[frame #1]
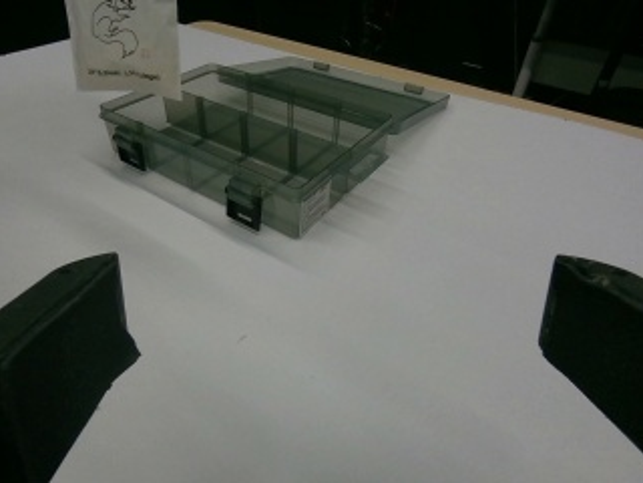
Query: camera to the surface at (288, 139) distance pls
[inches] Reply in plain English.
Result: Close to 12.8 in.
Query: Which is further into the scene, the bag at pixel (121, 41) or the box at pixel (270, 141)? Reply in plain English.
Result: The box, it's more distant.
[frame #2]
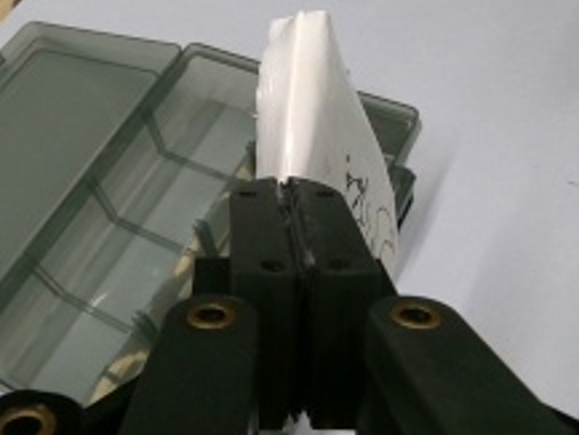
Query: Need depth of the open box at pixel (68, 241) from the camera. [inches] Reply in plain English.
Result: I'd say 10.9 in.
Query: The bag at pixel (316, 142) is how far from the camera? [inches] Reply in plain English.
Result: Roughly 4.6 in.
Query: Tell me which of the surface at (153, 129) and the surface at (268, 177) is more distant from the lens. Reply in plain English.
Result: The surface at (153, 129) is further away.
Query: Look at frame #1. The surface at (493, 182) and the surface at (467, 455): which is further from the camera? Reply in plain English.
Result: It's the surface at (493, 182).
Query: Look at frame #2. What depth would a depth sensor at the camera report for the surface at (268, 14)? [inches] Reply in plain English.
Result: Approximately 15.0 in.
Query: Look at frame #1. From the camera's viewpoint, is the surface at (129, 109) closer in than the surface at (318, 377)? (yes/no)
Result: no
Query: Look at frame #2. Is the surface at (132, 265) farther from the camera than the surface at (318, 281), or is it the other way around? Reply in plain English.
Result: Probably the surface at (132, 265).
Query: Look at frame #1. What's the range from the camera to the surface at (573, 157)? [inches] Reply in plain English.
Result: The depth is 15.2 in.
